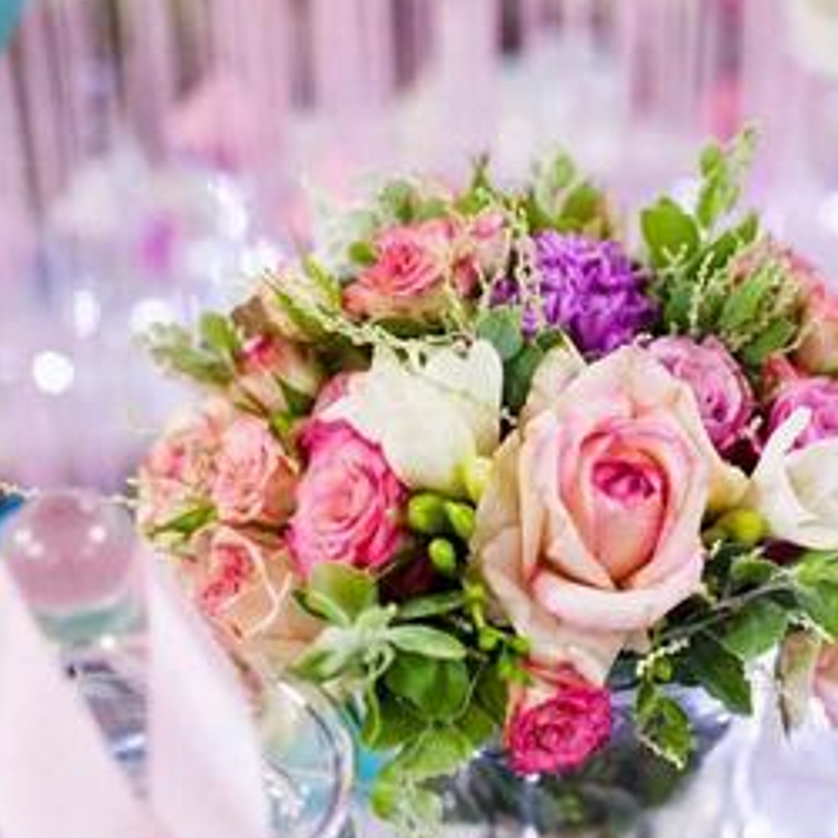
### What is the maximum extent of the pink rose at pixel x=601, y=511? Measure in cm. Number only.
8.7

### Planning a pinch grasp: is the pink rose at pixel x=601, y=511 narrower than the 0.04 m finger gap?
Nope.

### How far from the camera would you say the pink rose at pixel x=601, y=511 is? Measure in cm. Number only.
67.3

